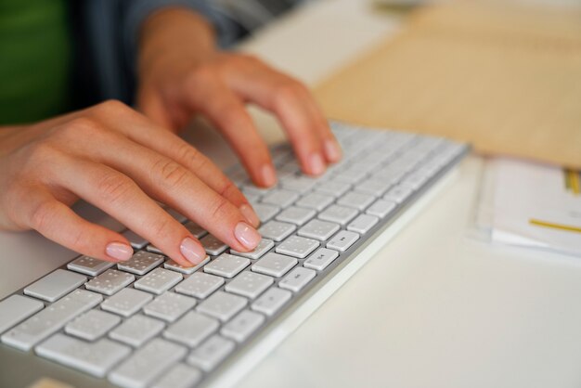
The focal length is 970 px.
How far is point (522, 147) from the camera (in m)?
0.476
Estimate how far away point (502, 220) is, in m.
0.415
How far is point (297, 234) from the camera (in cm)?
38.9
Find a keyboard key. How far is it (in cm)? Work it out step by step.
Position in the image: (83, 354)
Edge pixels: (35, 348), (124, 357)
Span in the image = sqrt((124 - 35)^2 + (357 - 348)^2) = 89 px
Physical span ≈ 3.0 cm
Depth = focal length * physical span / span in the image = 970 * 3.0 / 89 = 32.7 cm
